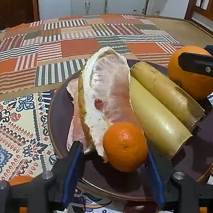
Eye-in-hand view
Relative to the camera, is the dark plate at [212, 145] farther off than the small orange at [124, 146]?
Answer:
Yes.
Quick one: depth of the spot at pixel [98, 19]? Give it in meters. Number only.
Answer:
1.004
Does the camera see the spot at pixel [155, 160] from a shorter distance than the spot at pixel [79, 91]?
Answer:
Yes.
